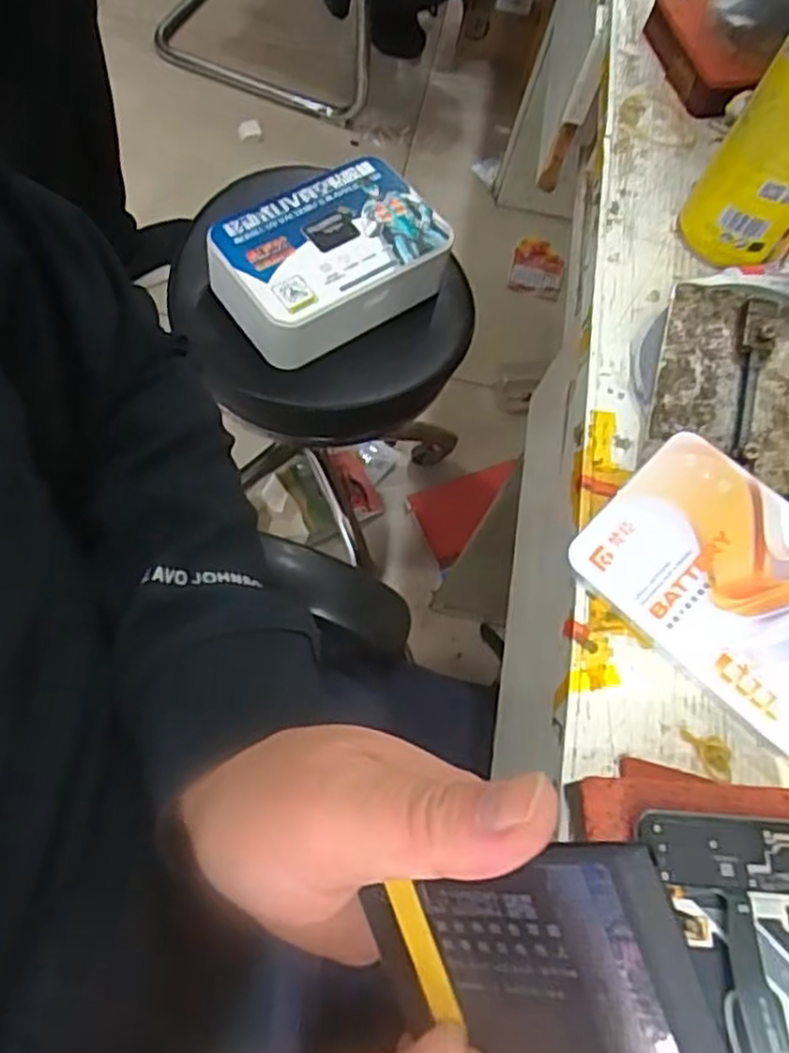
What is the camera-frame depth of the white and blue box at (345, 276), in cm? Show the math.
Edges: (225, 311), (428, 204)
Real span parallel to the image plane ≈ 24.1 cm
Apparent span = √((428 − 225)² + (311 − 204)²) = 229 px
Focal length ≈ 750 px
Distance from the camera = focal length × real span / apparent span = 750 × 24.1 / 229 = 78.9 cm
